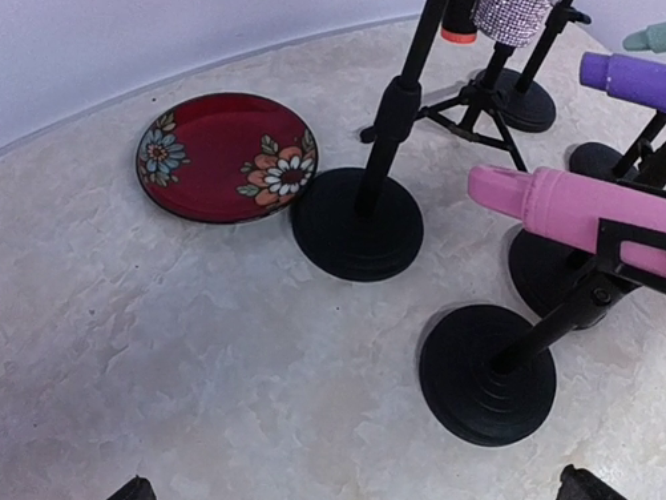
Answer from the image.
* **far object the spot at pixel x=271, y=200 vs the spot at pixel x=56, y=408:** spot at pixel x=271, y=200
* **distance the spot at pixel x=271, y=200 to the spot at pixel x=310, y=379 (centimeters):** 15
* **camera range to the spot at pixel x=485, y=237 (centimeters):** 41
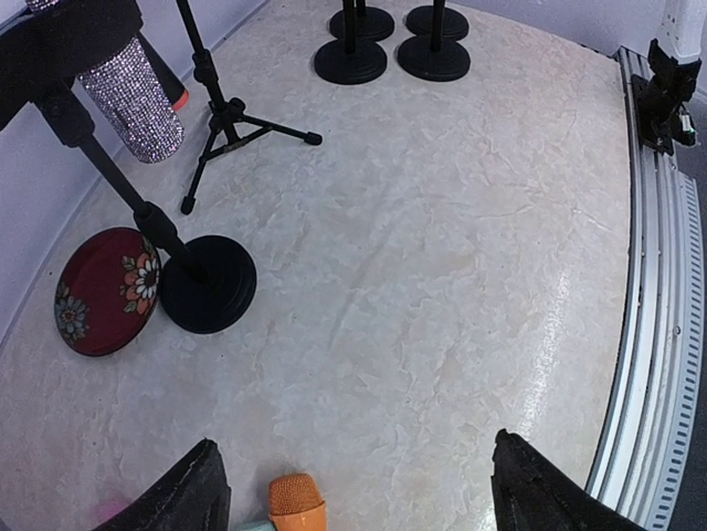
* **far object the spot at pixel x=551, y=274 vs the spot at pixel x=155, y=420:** spot at pixel x=551, y=274
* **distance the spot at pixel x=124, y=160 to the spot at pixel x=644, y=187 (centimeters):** 76
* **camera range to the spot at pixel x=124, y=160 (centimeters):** 49
